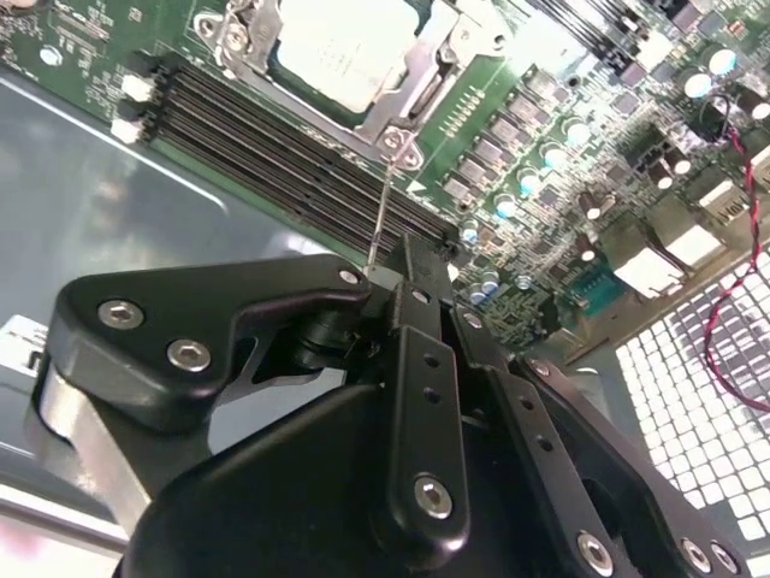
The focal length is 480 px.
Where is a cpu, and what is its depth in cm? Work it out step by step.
Pixel: (337, 48)
Edge pixels: (277, 56), (403, 56)
Size in the image = 403 - 277 = 126 px
Physical size: about 4.7 cm
Distance = focal length * physical size / size in the image = 480 * 4.7 / 126 = 17.9 cm
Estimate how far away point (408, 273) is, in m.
0.13
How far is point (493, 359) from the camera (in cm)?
11.5
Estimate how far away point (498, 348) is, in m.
0.12
